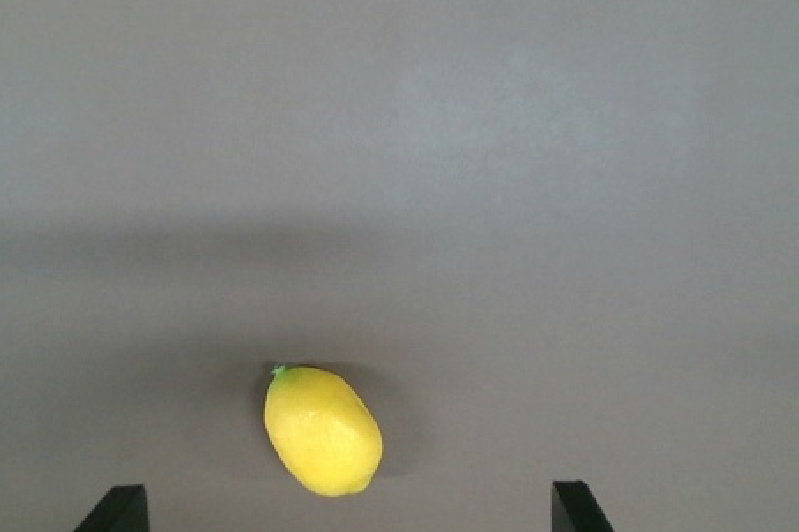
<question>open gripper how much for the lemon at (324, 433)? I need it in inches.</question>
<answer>Roughly 2.3 in.</answer>
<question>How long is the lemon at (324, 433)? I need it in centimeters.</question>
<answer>Around 9.2 cm, longest side.</answer>
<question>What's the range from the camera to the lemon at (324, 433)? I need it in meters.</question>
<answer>Looks like 0.411 m.</answer>
